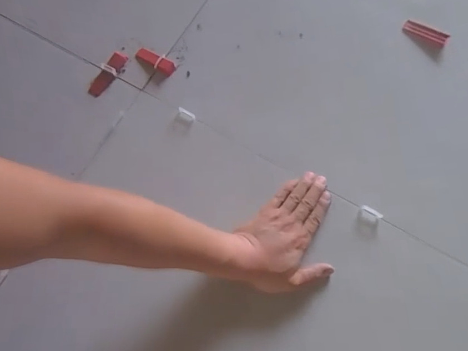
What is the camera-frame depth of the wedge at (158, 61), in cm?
65.8
